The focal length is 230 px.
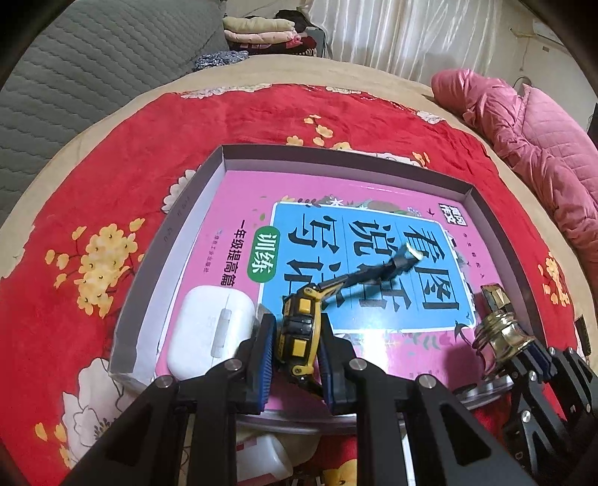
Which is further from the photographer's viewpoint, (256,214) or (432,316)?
(256,214)

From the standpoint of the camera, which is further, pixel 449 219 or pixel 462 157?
pixel 462 157

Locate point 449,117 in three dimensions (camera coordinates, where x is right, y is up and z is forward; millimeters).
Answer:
(544, 511, 558)

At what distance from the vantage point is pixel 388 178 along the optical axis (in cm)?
22.5

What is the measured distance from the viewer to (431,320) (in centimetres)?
14.0

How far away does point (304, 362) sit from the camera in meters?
0.087

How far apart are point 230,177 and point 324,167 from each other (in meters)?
0.098

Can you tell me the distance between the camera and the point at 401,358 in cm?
12.4

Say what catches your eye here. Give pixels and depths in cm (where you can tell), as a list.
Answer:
- red floral blanket (112,149)
- yellow toy excavator (299,329): 9.1 cm
- white plastic bottle (262,460)
- shallow grey box (176,209): 15.2 cm
- pink book (239,209): 19.1 cm
- white earbud case (213,329): 10.8 cm

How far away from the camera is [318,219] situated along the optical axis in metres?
0.189

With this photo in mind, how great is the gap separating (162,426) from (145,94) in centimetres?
90.2

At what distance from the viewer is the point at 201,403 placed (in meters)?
0.055

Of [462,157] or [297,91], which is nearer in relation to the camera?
[462,157]

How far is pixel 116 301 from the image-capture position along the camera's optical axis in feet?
0.429

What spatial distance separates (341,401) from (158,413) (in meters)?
0.058

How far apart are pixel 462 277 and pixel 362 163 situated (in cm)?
15.0

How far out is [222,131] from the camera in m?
0.275

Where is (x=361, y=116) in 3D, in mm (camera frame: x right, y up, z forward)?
(112, 250, 328)
